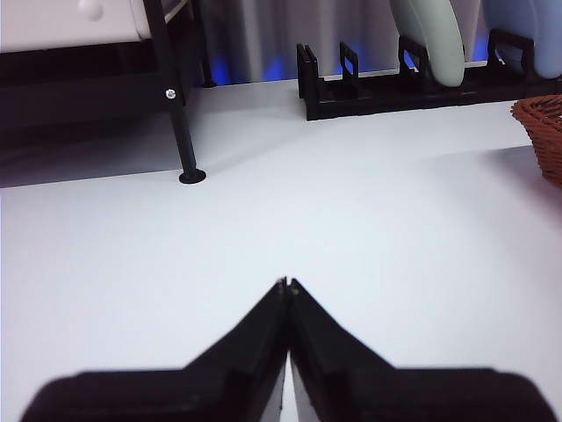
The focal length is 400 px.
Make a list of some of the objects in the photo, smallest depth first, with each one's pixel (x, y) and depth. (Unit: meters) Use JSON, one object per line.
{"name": "white plastic container", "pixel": [25, 25], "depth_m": 0.327}
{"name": "black metal rack", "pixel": [159, 73], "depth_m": 0.354}
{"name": "black metal rack", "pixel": [414, 86], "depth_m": 0.585}

